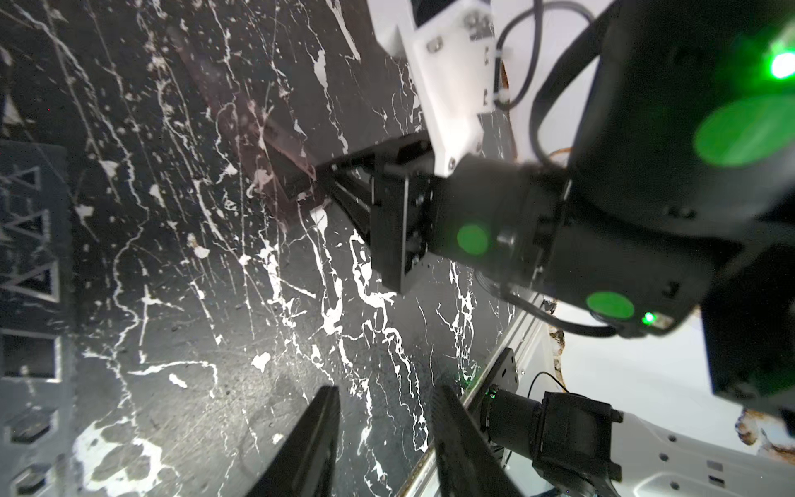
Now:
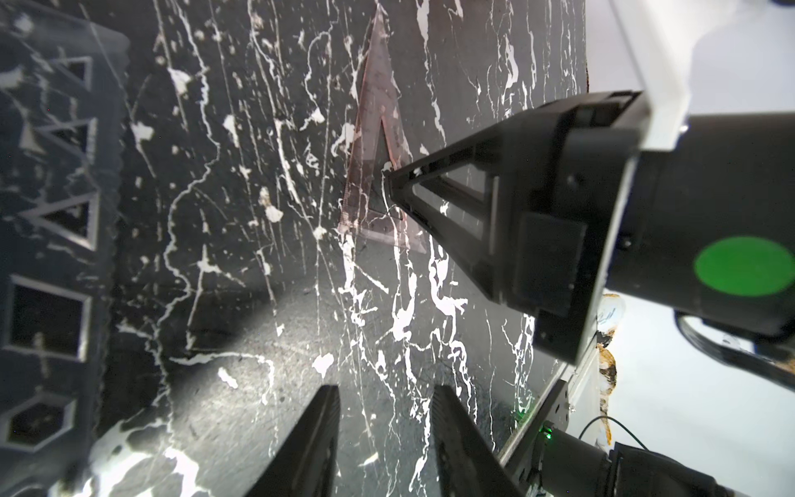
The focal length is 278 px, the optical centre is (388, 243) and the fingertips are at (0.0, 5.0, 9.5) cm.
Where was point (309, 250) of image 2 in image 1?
[237, 275]
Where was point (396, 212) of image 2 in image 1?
[315, 232]
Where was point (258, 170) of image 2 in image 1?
[184, 221]
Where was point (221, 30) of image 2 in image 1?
[139, 123]
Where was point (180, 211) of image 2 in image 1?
[122, 263]
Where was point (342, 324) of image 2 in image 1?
[275, 327]
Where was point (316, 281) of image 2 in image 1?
[246, 297]
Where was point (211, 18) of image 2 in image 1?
[129, 116]
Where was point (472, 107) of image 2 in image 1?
[379, 132]
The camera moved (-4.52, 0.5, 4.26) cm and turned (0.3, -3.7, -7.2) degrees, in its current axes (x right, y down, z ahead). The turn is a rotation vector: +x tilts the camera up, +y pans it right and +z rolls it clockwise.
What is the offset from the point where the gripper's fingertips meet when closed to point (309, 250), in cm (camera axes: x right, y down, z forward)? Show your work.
In image 1: (237, 275)
Lens distortion: small
Corrected for the turn = (237, 275) rotated by (-0.3, 3.7, 7.2) degrees = (257, 258)
Shift in x = 257 - 309 = -52 px
Pixels from centre = 257 - 388 = -131 px
Depth = (focal length * move right - pixels from centre * move ahead) / shift = (278 * (-4.52) - (-131) * 4.26) / (-52) = (-1256.56 - (-558.06)) / (-52) = -698.5 / (-52) = 13.4 cm
Right of the camera = (x - centre x) * depth / focal length = (309 - 388) * 13.4 / 278 = -3.8 cm
Down from the camera = (y - centre y) * depth / focal length = (250 - 243) * 13.4 / 278 = 0.3 cm
Offset = (right, down, depth) - fingertips = (-3.8, 0.3, 13.4) - (0.0, 5.0, 9.5) = (-3.8, -4.7, 3.9) cm
Between the fingers? no
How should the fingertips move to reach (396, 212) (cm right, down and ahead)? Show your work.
In image 1: (315, 232)
Lens distortion: small
Corrected for the turn = (315, 232) rotated by (-0.3, 3.7, 7.2) degrees = (336, 226)
Shift in x = 336 - 396 = -60 px
Pixels from centre = 336 - 388 = -52 px
Depth = (focal length * move right - pixels from centre * move ahead) / shift = (278 * (-4.52) - (-52) * 4.26) / (-60) = (-1256.56 - (-221.52)) / (-60) = -1035.04 / (-60) = 17.3 cm
Right of the camera = (x - centre x) * depth / focal length = (396 - 388) * 17.3 / 278 = 0.5 cm
Down from the camera = (y - centre y) * depth / focal length = (212 - 243) * 17.3 / 278 = -1.9 cm
Offset = (right, down, depth) - fingertips = (0.5, -1.9, 17.3) - (0.0, 5.0, 9.5) = (0.5, -6.9, 7.8) cm
Between the fingers? no
